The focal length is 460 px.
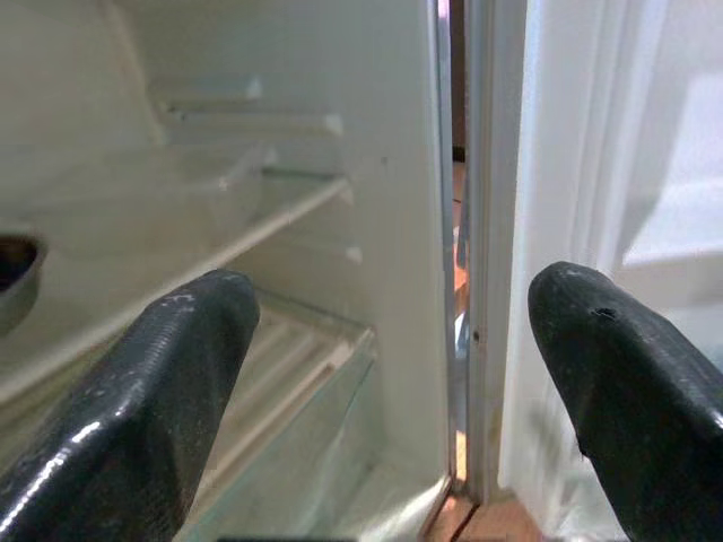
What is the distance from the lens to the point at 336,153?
0.409 m

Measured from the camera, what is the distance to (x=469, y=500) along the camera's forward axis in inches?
23.84

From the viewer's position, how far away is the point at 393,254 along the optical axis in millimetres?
440

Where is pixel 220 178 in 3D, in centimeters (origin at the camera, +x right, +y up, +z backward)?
(-9.8, 6.5, -30.6)

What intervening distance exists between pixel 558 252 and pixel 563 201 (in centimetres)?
3.9

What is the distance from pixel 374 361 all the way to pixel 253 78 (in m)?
0.330

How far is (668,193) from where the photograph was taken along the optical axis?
35.8 centimetres

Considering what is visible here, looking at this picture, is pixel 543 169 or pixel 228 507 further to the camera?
pixel 228 507

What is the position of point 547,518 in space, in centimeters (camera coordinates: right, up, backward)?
(19.0, -25.5, -46.6)

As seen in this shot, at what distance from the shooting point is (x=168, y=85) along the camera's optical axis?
0.480 m

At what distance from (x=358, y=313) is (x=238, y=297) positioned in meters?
0.423

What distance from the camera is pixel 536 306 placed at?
0.316 ft

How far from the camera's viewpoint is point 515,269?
379 mm

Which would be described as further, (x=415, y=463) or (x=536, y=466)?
(x=415, y=463)

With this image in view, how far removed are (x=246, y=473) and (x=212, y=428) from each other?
1.158 ft

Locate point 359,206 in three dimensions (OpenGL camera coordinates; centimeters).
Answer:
(-0.5, 6.4, -42.9)

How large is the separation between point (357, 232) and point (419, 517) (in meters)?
0.367

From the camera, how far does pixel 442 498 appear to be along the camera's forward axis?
588 mm

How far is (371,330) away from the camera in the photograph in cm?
51.4

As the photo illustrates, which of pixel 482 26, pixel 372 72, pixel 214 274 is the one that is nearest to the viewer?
pixel 214 274

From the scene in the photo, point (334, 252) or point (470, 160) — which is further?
point (334, 252)

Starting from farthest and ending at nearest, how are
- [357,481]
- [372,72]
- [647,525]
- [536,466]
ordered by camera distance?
[357,481]
[536,466]
[372,72]
[647,525]

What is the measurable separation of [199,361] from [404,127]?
12.70 inches
